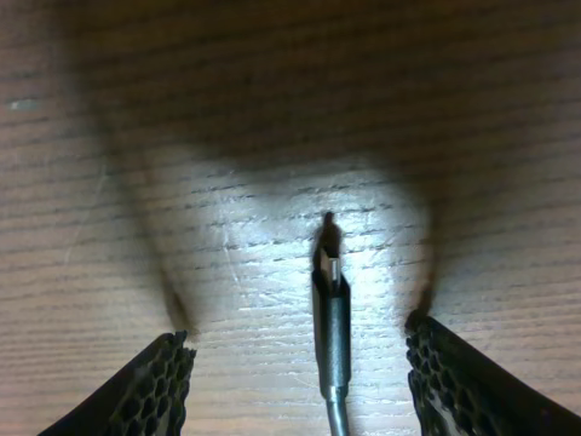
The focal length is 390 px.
1. distance from camera to the point at (38, 359) (inches)? Roughly is fine. Tell me briefly.
About 4 inches from the camera.
2. distance from camera to the point at (36, 171) (inches)? Roughly is fine. Tell me briefly.
About 3 inches from the camera.
3. distance from camera to the point at (426, 327) (inches)? Roughly is fine. Tell me briefly.
About 4 inches from the camera.
4. distance from camera to the point at (56, 202) (inches)? Roughly is fine. Tell me briefly.
About 3 inches from the camera.
5. distance from camera to the point at (306, 376) (inches)? Roughly is fine. Tell me briefly.
About 4 inches from the camera.
6. distance from camera to the point at (501, 204) (inches)? Roughly is fine. Tell me briefly.
About 3 inches from the camera.
